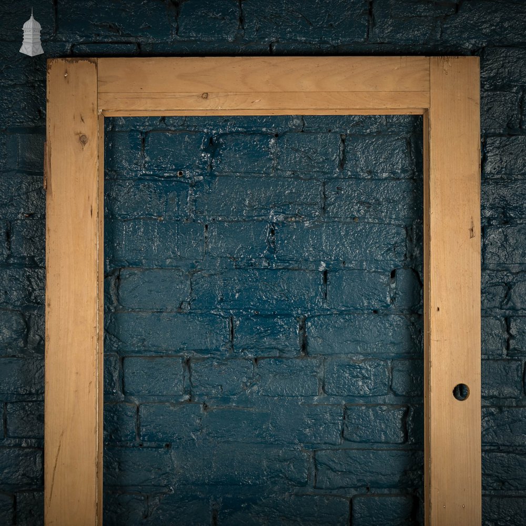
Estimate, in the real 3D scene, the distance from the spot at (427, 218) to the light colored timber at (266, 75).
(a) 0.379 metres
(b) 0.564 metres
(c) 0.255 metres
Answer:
a
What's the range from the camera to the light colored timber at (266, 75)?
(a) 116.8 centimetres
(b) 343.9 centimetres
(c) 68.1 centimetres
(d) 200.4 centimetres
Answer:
a
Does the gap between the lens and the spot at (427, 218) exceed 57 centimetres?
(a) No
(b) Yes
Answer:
b
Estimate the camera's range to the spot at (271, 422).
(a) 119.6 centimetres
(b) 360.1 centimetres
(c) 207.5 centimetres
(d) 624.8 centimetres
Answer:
a
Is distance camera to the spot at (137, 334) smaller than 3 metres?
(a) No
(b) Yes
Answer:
b
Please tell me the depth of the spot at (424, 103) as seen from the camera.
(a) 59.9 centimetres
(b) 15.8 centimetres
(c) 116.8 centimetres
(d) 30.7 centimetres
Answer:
c
